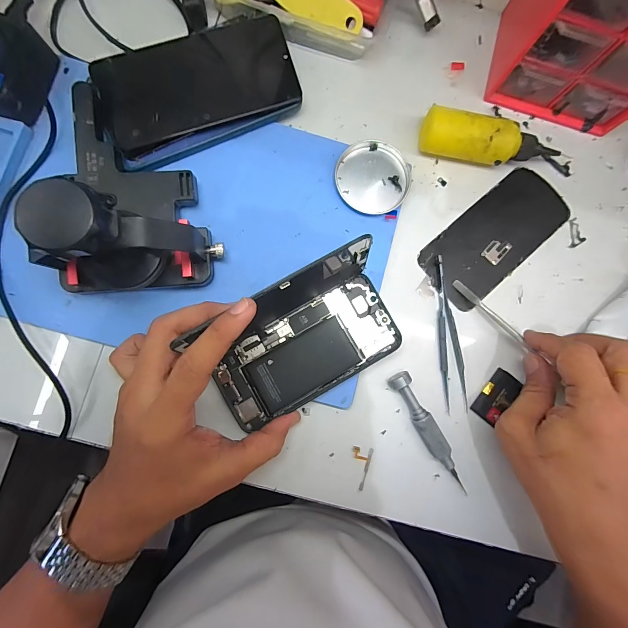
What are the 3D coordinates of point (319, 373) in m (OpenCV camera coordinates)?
(0.004, 0.048, 0.271)

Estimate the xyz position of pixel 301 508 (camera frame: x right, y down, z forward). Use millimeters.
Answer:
(-14, 216, 374)

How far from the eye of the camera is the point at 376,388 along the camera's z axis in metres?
0.287

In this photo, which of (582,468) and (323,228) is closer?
(582,468)

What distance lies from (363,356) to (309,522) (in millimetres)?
188

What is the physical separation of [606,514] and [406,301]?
0.186m

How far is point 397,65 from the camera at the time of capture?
12.76 inches

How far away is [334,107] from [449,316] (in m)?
0.217

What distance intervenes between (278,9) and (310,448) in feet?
1.224

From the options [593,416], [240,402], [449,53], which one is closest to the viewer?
[593,416]

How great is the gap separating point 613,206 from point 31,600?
55.5 centimetres

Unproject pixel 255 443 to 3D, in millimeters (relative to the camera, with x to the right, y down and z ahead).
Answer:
(-42, 93, 242)

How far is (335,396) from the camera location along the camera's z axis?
274mm

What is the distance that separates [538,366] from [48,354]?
1.273 feet

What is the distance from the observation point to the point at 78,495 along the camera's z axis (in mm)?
232

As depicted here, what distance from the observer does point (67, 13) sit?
0.301 meters

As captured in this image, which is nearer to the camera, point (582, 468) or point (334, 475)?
point (582, 468)

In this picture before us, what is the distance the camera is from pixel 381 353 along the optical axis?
0.277 m

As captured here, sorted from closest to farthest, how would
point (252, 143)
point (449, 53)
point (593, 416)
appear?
point (593, 416) < point (252, 143) < point (449, 53)

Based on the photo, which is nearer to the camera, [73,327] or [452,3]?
[73,327]

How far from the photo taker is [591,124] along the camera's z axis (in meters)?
0.322

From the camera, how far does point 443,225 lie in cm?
30.6

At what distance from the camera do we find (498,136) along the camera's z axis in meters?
0.282
